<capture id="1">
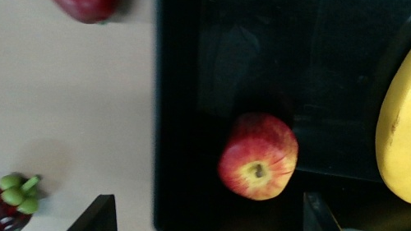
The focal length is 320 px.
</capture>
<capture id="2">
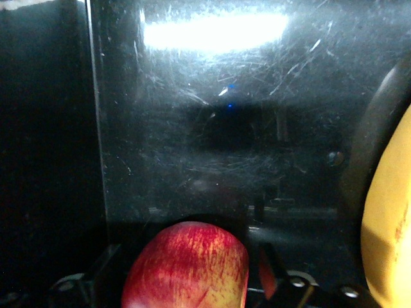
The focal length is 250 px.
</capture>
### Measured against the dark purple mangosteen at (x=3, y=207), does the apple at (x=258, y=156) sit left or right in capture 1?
Right

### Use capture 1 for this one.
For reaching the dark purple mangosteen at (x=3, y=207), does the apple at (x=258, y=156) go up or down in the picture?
Down

